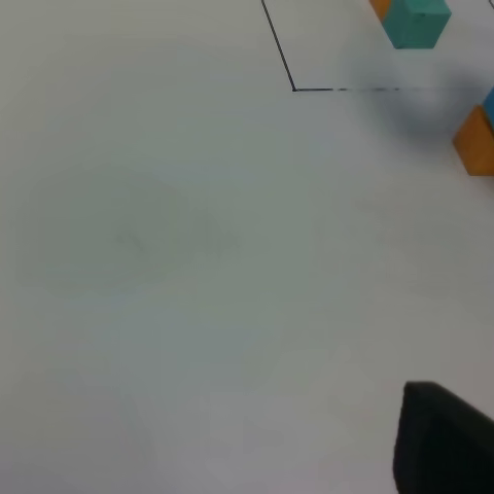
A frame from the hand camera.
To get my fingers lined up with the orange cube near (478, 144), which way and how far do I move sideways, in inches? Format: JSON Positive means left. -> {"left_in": -8.9}
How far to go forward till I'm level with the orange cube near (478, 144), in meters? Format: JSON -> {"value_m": 0.373}
